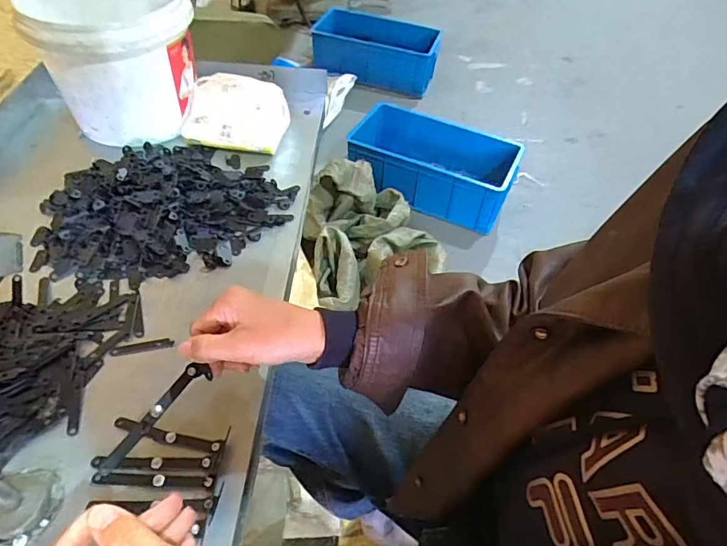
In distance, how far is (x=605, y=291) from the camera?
227 mm

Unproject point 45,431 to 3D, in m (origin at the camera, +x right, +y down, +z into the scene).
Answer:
(-0.248, 0.124, 0.370)

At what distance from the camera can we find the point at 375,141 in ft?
5.739

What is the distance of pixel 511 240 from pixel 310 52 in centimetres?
155.3

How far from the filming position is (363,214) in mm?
1554

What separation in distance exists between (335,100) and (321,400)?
193.2cm

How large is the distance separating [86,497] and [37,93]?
59.0 centimetres

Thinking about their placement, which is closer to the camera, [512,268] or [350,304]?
[350,304]

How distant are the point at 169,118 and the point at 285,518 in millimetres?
757

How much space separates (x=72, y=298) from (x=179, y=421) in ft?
0.577

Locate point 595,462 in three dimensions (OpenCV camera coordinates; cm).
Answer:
(10.9, 8.8, 22.1)

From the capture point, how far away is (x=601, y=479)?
0.215 meters

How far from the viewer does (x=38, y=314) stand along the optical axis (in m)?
0.431

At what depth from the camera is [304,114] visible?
2.284ft

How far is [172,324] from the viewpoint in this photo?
439 millimetres

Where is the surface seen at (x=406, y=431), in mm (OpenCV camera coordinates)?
(50, 181, 542)

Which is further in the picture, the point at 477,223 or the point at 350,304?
the point at 477,223

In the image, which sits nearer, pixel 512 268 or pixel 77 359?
pixel 77 359

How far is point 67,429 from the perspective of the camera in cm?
37.2

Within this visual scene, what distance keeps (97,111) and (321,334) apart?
17.48 inches

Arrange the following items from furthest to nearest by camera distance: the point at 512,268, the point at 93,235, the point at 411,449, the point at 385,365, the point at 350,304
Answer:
the point at 512,268 → the point at 350,304 → the point at 411,449 → the point at 93,235 → the point at 385,365

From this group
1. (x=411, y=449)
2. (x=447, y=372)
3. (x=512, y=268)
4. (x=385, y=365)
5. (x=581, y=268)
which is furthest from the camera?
(x=512, y=268)

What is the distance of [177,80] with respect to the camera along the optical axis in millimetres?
589
